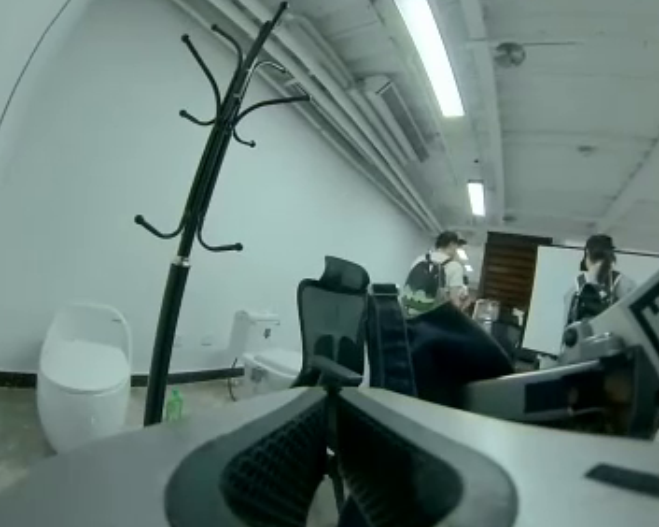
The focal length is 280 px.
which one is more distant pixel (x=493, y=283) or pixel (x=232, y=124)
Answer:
pixel (x=493, y=283)
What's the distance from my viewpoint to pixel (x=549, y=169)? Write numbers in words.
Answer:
two hundred seventy-eight centimetres
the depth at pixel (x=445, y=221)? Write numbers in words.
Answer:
four hundred seventy-six centimetres
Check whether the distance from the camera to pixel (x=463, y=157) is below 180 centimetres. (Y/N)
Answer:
N
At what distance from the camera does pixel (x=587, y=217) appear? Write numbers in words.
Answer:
three hundred fifty-one centimetres
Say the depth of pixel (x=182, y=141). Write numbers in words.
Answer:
one hundred sixty-eight centimetres
